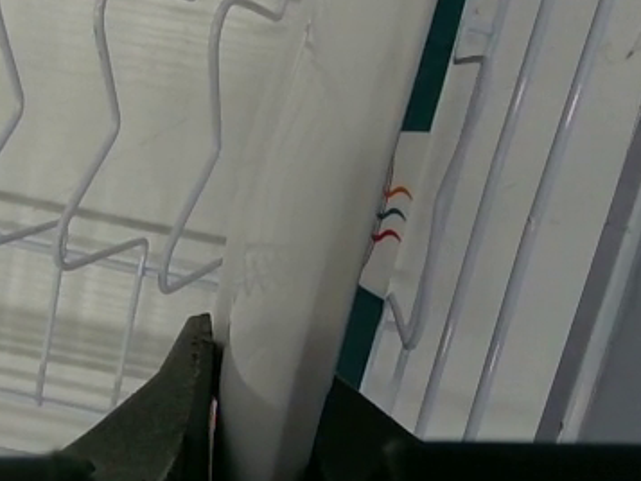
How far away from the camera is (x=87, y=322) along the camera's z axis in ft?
0.90

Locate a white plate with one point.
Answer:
[363, 94]

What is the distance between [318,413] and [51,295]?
205 millimetres

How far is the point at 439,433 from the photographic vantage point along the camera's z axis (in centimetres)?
30.6

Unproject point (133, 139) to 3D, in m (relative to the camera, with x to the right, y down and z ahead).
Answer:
(-0.070, -0.038, 0.260)

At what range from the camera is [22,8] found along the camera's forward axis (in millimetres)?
244

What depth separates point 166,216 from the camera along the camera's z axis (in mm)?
268

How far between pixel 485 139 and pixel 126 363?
0.546ft

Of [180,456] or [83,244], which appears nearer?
[180,456]

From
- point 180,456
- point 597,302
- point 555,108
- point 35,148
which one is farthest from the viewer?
point 597,302

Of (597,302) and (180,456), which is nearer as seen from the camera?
(180,456)

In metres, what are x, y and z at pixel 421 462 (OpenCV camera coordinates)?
(0.005, 0.012, 0.038)

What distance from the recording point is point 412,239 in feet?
0.93

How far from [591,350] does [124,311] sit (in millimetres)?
195

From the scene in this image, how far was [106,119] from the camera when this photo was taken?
257mm

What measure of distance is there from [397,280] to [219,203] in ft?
0.25

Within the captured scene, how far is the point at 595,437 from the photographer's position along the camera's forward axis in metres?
0.32

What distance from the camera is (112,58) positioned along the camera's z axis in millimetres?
252
